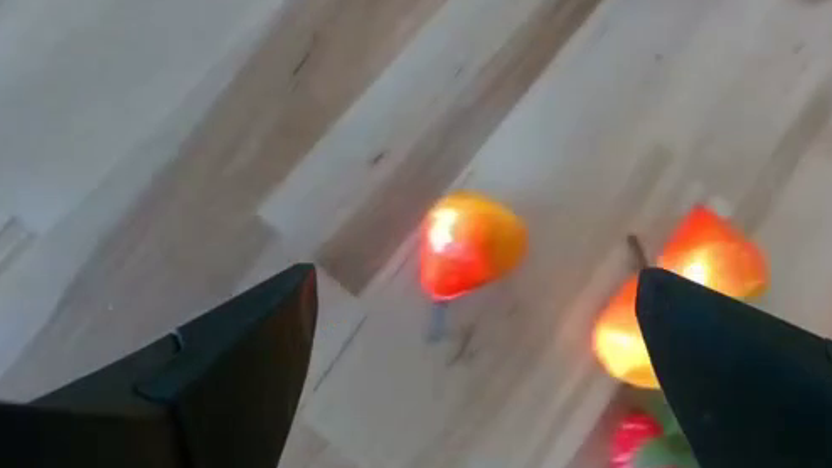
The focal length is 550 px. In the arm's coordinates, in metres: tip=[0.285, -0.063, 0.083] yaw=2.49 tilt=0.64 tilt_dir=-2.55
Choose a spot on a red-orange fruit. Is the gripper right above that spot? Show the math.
Red-orange fruit: at (469, 244)
Going straight down, the gripper lands at: (405, 311)
Offset right in the image ≈ 0.013 m
Offset up in the image ≈ 0.018 m
Image right, in the arm's axes = (cos(yaw), sin(yaw)) = (cos(2.49), sin(2.49)) = (-0.795, 0.606)
Image up, in the arm's axes = (-sin(yaw), cos(yaw)) = (-0.606, -0.795)
Move = offset right × image right + offset up × image up = 0.013 × (-0.795, 0.606) + 0.018 × (-0.606, -0.795) = (-0.021, -0.006) m
Target = tip + move = (0.285, -0.063) + (-0.021, -0.006) = (0.264, -0.069) m
Distance to move = √((-0.021)² + (-0.006)²) = 0.022 m
Lined up (within 0.02 m)? 0.022 ≥ 0.02, so no
